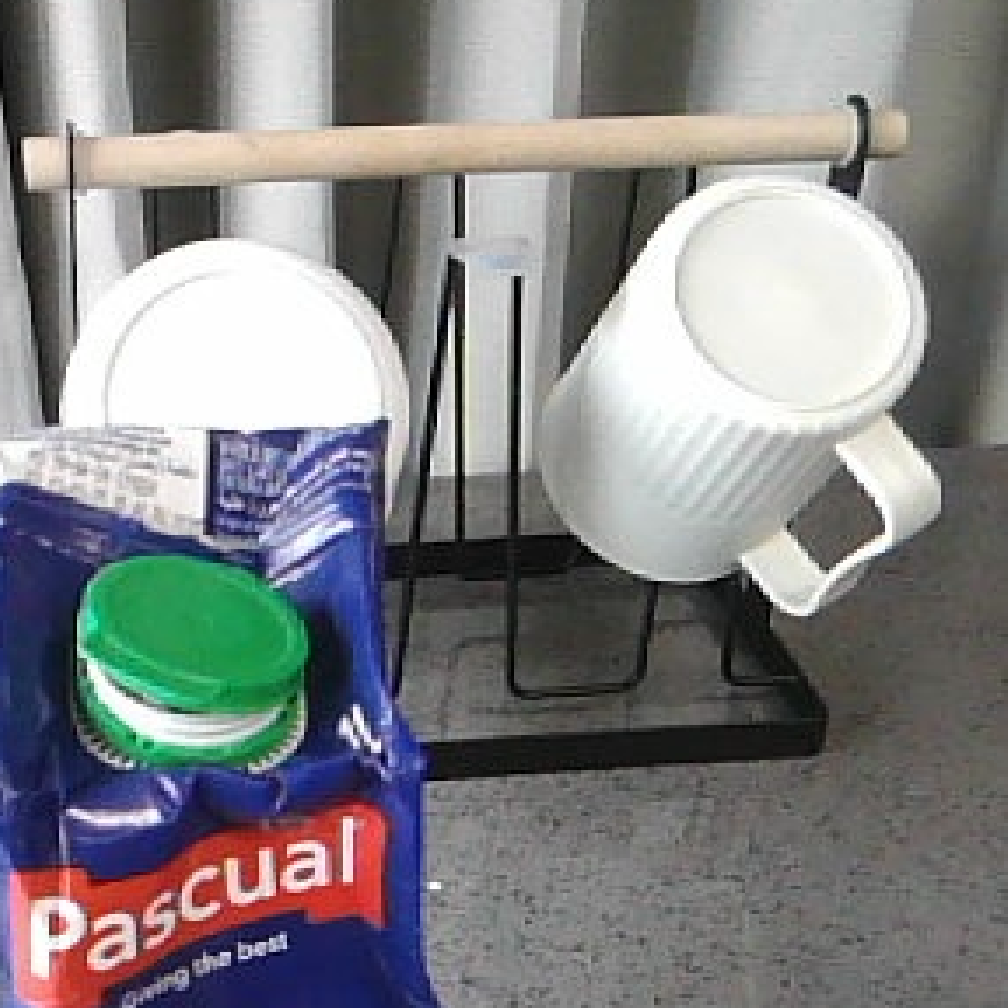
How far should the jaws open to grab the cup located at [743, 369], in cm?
10.0 centimeters
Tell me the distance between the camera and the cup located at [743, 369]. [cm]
42.9 centimeters
